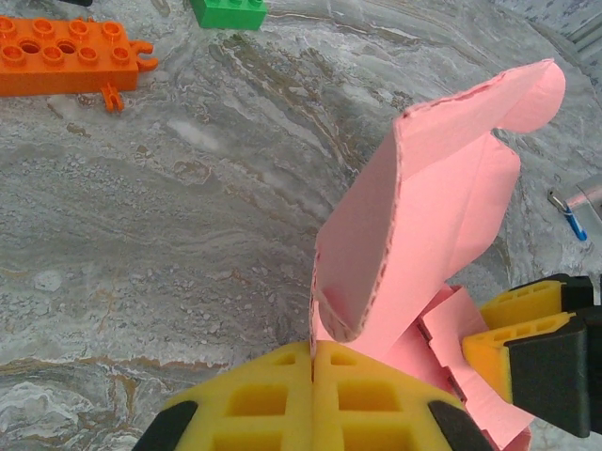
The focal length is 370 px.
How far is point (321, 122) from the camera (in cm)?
28.8
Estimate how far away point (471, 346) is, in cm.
22.4
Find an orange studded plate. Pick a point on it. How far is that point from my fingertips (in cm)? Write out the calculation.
Where the fingertips would meet: at (310, 364), depth ≈ 9.3 cm
Orange studded plate: at (66, 56), depth ≈ 19.1 cm
Ahead = object depth − fingertip depth = 19.1 − 9.3 = 9.8 cm
Right of the fingertips ≈ -12.7 cm
Down from the fingertips ≈ -12.4 cm
Total distance = √(ahead² + right² + down²) = √(9.8² + (-12.7)² + (-12.4)²) = 20.3 cm
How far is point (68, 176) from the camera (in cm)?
19.0
